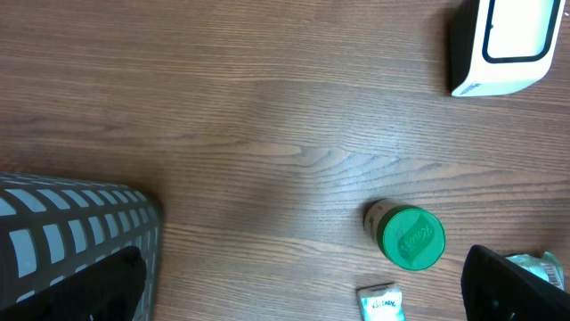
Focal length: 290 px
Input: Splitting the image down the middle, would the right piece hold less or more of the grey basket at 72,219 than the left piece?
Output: less
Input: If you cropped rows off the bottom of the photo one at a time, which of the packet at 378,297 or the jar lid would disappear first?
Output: the packet
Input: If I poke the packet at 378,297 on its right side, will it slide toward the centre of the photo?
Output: yes
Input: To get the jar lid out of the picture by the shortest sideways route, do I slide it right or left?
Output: right
